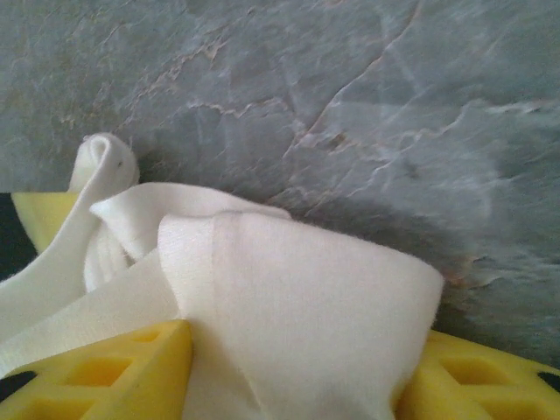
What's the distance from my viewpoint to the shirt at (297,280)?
Close to 7.6cm.
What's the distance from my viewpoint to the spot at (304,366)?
Close to 7.5cm.
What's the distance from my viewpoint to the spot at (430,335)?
Close to 8.0cm.
